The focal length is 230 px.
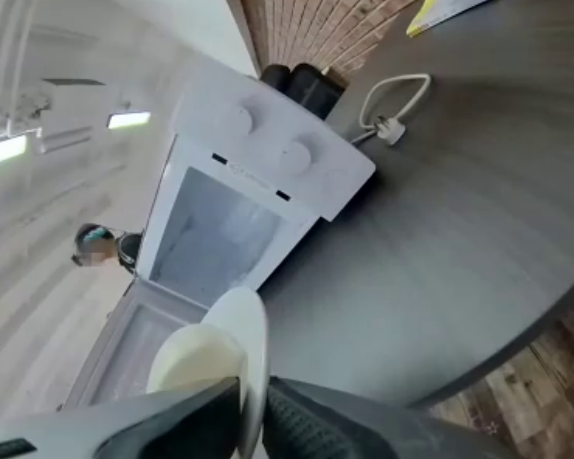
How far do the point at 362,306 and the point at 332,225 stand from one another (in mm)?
162

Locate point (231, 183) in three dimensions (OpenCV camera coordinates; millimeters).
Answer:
(-79, -68, 335)

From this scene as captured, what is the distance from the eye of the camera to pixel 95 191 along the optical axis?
12.591 feet

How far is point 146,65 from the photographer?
9.826 ft

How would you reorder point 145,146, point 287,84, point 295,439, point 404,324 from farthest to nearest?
point 145,146
point 287,84
point 404,324
point 295,439

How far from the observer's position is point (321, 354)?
222 millimetres

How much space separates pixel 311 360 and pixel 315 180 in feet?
0.697

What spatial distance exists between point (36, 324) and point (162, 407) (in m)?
5.910

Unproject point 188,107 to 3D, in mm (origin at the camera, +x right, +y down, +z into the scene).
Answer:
(-110, -146, 249)

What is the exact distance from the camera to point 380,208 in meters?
0.276

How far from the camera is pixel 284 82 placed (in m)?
1.350

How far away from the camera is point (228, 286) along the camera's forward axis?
562mm

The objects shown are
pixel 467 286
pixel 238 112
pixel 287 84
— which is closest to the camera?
pixel 467 286

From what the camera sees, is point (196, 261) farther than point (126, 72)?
No

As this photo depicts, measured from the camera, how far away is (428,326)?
147 mm

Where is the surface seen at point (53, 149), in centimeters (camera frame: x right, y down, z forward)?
(-240.2, -95.9, 174.7)

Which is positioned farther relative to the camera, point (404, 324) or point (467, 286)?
point (404, 324)

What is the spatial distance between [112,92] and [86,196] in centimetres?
216.1

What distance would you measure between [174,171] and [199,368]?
290 mm

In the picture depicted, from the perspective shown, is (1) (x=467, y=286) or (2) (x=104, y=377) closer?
(1) (x=467, y=286)

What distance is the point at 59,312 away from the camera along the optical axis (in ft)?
11.116

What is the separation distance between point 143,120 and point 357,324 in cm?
463.6

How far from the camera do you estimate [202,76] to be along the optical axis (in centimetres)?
23.1
